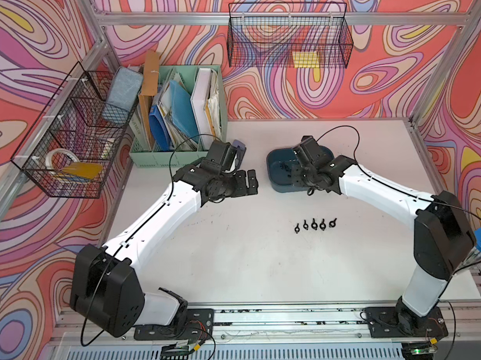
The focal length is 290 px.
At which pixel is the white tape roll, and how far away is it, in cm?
(75, 159), 74.6 cm
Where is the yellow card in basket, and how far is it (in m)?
(88, 170), 0.688 m
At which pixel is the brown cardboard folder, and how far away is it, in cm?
(150, 77), 89.9 cm
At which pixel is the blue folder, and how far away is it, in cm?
(184, 121), 97.9 cm
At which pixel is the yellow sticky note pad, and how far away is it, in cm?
(302, 61), 84.4 cm
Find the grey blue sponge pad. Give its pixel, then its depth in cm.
(128, 83), 82.2 cm
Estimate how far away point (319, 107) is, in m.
1.223
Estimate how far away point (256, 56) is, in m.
1.034
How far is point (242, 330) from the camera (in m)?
0.746
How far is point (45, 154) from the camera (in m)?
0.676
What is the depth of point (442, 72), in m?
1.061
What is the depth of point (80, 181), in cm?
65.0
